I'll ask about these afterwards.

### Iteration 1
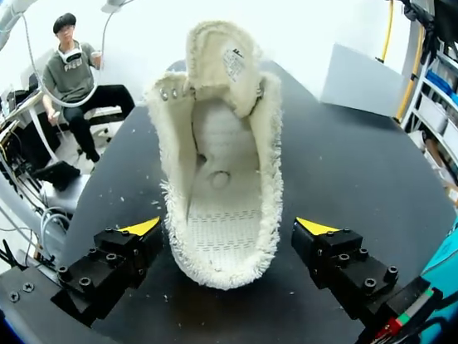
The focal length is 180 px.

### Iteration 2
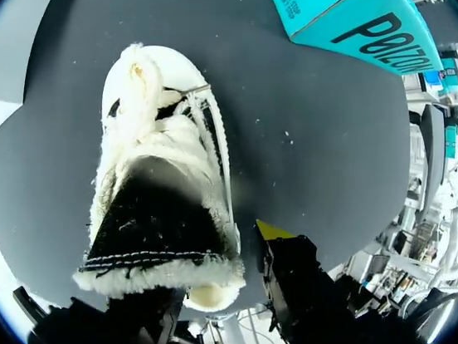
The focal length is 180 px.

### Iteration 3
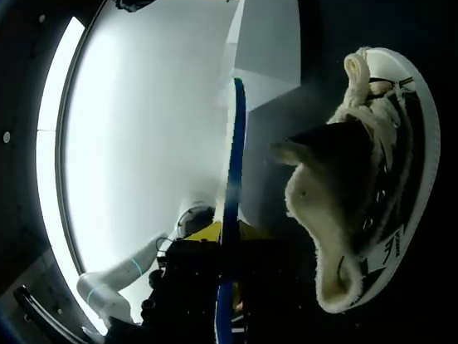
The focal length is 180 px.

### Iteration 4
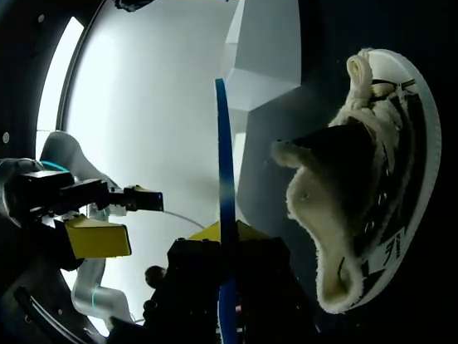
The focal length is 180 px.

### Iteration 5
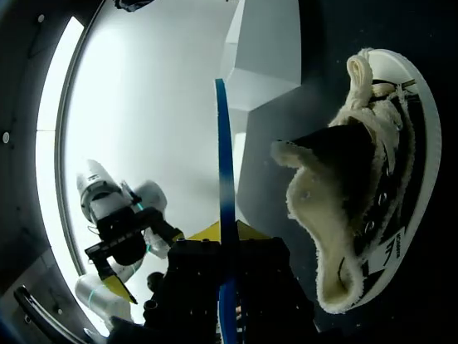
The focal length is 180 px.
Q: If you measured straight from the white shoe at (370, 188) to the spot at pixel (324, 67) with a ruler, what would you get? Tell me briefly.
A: About 25.9 cm, straight-line.
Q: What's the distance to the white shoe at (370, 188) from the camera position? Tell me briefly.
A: Approximately 6.8 cm.
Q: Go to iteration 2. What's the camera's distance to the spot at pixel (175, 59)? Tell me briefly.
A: About 9.8 cm from the camera.
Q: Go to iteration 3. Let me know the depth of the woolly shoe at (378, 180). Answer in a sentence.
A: The woolly shoe at (378, 180) sits about 6.9 cm away.
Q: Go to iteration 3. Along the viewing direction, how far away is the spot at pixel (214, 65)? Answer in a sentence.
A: The depth is 133.6 cm.
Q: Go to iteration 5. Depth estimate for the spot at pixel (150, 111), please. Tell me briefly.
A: 133.4 cm, roughly.
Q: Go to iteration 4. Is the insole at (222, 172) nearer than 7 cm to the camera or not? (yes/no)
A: no
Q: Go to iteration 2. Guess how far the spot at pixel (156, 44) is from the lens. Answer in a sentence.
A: The camera is 13.3 cm from the spot at pixel (156, 44).
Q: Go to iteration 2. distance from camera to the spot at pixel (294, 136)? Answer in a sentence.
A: The depth is 18.6 cm.
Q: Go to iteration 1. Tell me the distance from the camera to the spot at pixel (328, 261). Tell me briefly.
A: Around 6.4 cm.
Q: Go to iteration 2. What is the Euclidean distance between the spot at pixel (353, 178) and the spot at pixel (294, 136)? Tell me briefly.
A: roughly 13.6 cm
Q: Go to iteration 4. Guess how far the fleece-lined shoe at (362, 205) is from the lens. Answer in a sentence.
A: I'd estimate 6.9 cm.
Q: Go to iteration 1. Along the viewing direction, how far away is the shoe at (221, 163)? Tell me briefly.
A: Maybe 17.1 cm.
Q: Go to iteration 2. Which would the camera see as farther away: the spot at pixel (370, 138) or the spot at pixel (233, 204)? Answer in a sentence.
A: The spot at pixel (370, 138), it's more distant.
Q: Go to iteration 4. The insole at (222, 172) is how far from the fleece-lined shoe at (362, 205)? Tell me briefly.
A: Around 7.9 cm.
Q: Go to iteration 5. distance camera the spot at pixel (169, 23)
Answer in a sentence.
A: I'd estimate 117.6 cm.
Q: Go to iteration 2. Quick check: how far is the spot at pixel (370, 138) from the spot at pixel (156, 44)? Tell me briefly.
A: Around 33.7 cm.
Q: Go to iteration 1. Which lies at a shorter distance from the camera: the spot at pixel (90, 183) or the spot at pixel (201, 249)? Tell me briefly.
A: Looks like the spot at pixel (201, 249).
